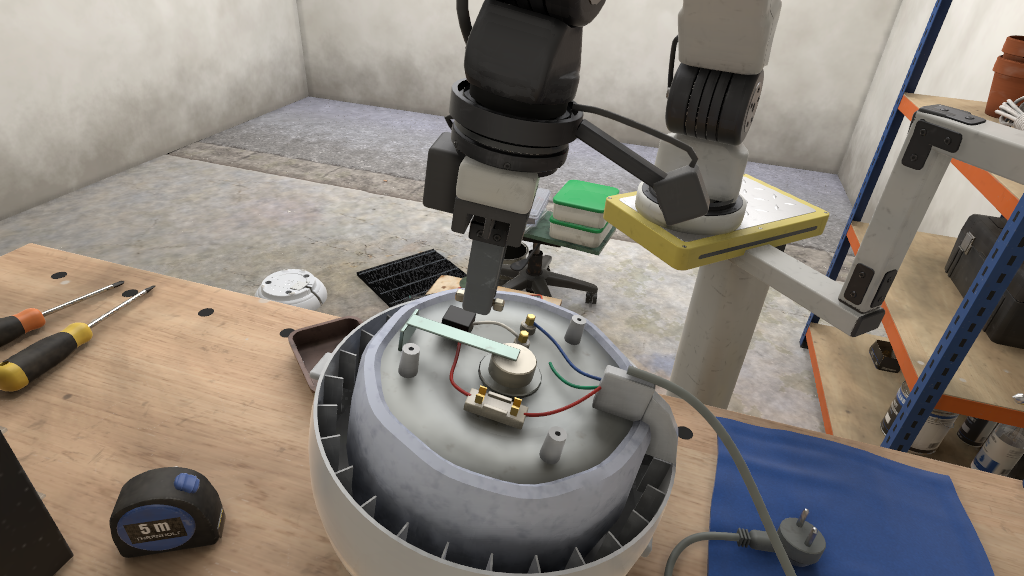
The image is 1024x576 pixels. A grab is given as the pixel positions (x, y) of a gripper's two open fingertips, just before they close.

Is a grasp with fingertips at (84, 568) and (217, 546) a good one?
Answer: No

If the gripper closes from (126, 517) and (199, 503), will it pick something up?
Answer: No

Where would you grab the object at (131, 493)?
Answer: [[100, 520], [224, 503]]

